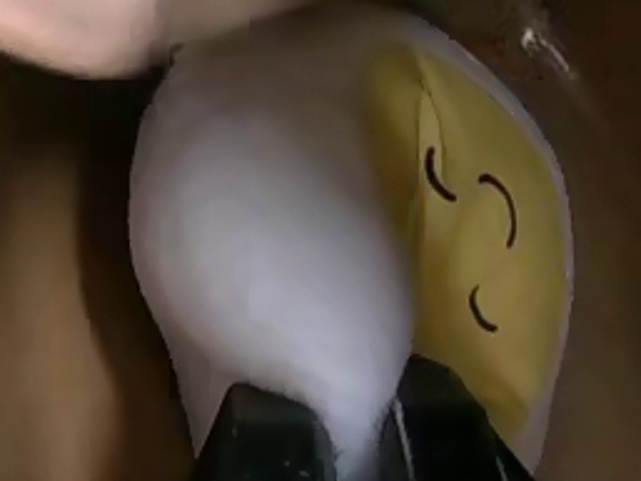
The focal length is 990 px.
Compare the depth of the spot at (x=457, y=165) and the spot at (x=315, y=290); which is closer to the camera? spot at (x=315, y=290)
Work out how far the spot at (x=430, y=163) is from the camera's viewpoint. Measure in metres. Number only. 0.100
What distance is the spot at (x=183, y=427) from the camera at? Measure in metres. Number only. 0.090
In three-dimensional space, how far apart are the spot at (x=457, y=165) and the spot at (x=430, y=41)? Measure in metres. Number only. 0.016
